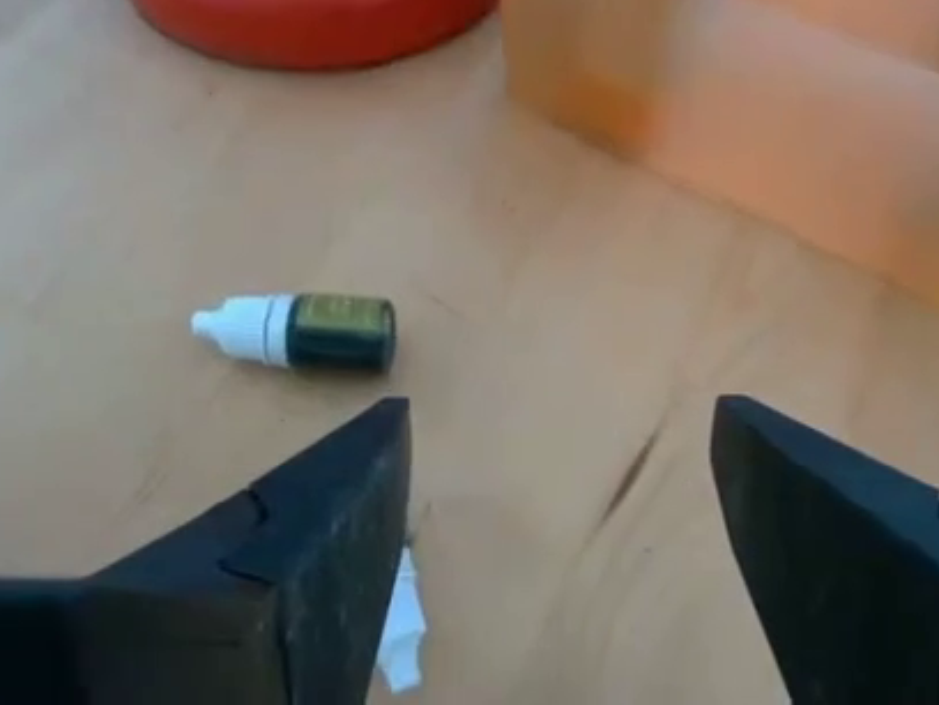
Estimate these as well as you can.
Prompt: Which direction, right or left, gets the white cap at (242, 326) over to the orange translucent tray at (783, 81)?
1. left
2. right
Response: 2.

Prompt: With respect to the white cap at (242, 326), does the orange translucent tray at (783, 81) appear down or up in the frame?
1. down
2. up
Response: 2.

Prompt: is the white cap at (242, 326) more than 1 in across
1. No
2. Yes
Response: 1.

